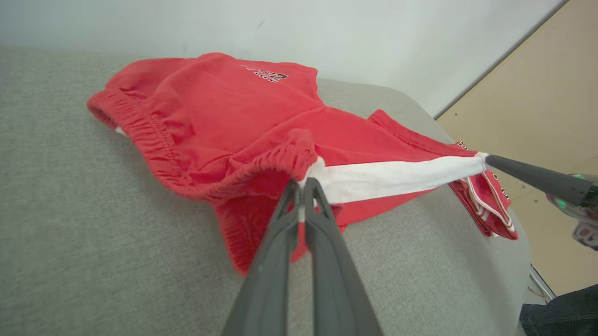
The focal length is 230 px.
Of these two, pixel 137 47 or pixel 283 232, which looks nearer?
pixel 283 232

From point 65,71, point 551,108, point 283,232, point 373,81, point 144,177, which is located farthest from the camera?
point 551,108

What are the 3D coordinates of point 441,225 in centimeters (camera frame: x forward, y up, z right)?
(26.6, -7.6, 17.1)

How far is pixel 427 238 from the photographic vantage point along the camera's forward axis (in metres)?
0.238

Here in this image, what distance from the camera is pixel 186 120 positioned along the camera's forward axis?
0.171 m

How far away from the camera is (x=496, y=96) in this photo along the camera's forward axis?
1090 millimetres

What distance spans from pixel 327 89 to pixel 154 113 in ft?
0.902

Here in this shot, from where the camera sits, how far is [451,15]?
64.0cm

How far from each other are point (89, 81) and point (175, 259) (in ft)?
0.533

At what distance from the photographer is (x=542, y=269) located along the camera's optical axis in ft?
3.174

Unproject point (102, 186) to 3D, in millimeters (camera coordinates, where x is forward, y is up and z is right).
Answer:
(129, -14, -114)

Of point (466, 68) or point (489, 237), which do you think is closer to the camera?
point (489, 237)

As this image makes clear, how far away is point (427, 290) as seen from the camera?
0.653ft

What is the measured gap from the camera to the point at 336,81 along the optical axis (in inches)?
16.15

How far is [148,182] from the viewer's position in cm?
14.2

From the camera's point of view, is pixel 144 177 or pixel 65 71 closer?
pixel 144 177

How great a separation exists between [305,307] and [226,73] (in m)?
0.243

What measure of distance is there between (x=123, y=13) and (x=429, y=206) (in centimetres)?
47.9

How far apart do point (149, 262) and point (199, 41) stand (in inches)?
15.02

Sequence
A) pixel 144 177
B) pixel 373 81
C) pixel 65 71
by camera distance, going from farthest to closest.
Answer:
pixel 373 81, pixel 65 71, pixel 144 177

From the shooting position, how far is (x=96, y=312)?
97mm

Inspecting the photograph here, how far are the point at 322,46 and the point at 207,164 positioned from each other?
0.462 meters

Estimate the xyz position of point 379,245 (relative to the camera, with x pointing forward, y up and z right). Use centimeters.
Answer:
(19.9, -7.3, 7.1)
